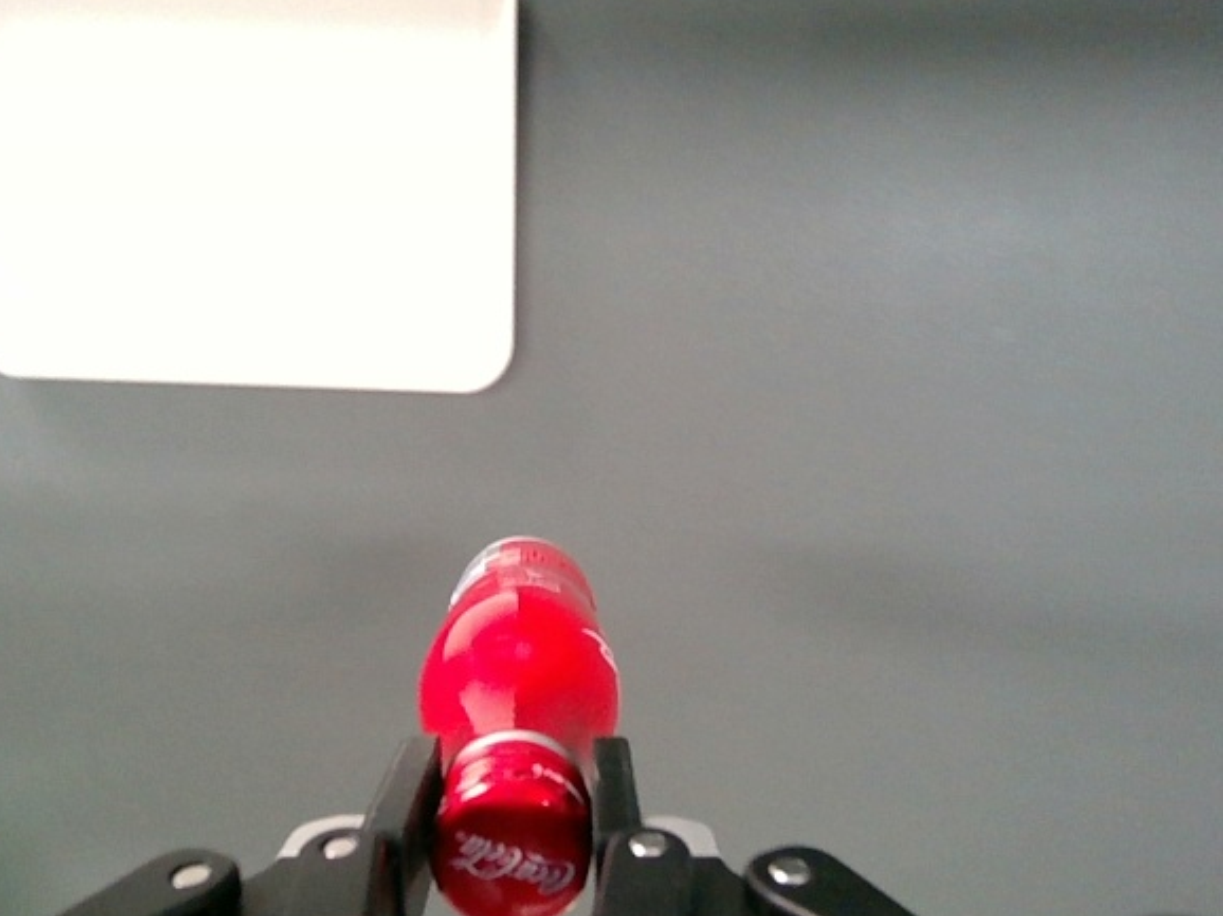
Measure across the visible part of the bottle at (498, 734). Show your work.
Actual span ≈ 3.6 cm
Endpoints: (436, 734), (606, 734)
Apparent span = 606 - 436 = 170 px
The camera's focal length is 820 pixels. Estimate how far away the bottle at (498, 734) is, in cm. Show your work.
Distance = focal length · actual span / apparent span = 820 · 3.6 / 170 = 17.4 cm
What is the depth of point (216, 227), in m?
0.526
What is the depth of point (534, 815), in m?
0.131
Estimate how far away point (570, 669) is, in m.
0.178
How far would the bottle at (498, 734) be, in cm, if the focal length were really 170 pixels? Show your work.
Distance = focal length · actual span / apparent span = 170 · 3.6 / 170 = 3.6 cm
